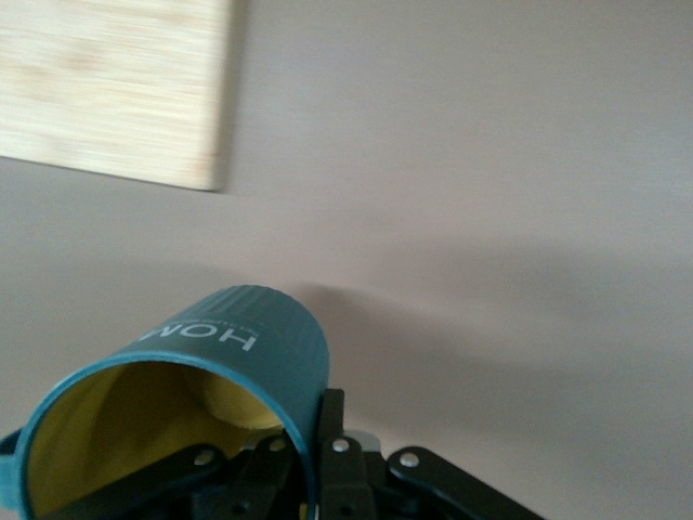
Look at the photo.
**Seen from the camera, which is farther off, the cup near 185,424 or the surface at 337,167?**
the surface at 337,167

**How far does the camera sit from the surface at 549,39?**
roughly 8.6 inches

**closest to cam between the surface at 133,482 and the surface at 635,260?**
the surface at 133,482

**Distance between the cup near 185,424 and the surface at 549,39 please**
roughly 10.4 inches

